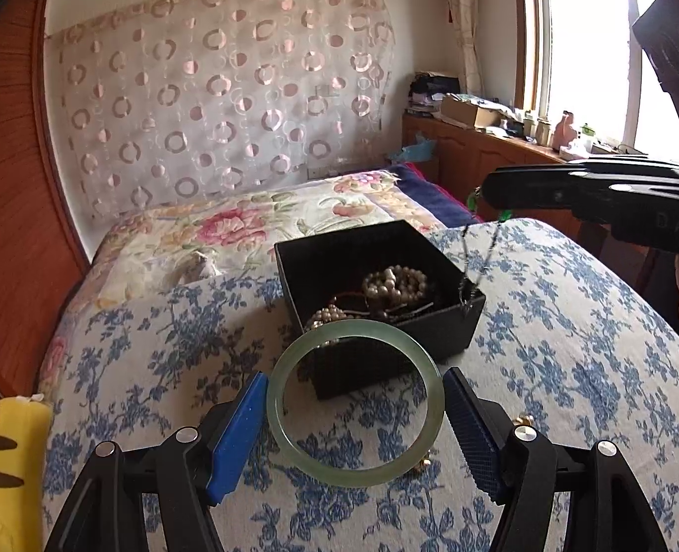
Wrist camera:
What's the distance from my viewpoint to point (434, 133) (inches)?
71.8
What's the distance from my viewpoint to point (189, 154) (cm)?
170.3
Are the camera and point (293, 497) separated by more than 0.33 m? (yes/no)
no
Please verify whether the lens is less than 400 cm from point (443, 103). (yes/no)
yes
